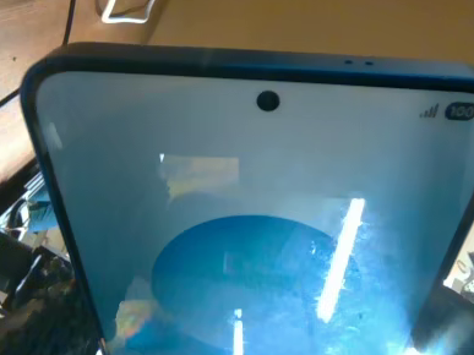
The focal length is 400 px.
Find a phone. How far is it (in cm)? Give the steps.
Pixel: (268, 176)
Endpoints: (54, 207), (468, 226)
Apparent span = √((468 - 54)² + (226 - 207)²) = 414 px
True span ≈ 8.1 cm
Distance from the camera = focal length · true span / apparent span = 400 · 8.1 / 414 = 7.8 cm
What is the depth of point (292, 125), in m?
0.07
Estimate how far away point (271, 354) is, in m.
0.10
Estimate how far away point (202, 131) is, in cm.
6.9
